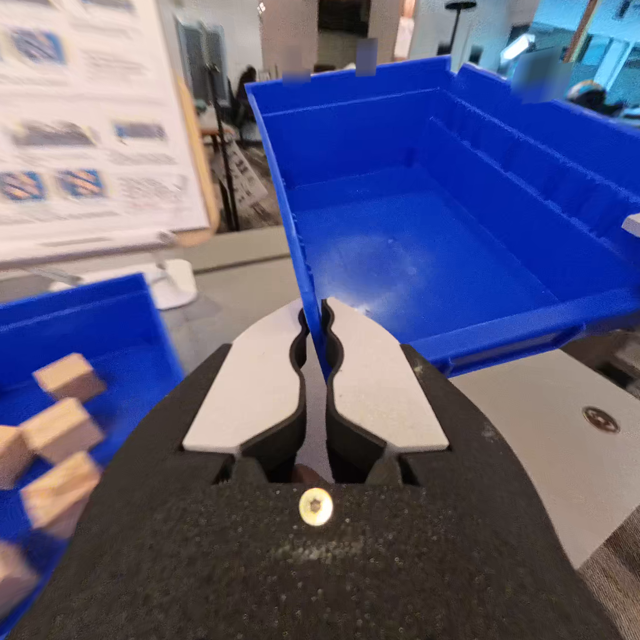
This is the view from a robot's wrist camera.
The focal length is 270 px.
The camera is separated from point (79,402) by 11.9 inches.
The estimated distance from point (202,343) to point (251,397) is 13.7 inches.
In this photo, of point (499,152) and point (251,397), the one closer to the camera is point (251,397).
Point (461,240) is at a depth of 10.0 inches.
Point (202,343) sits 15.3 inches from the camera.
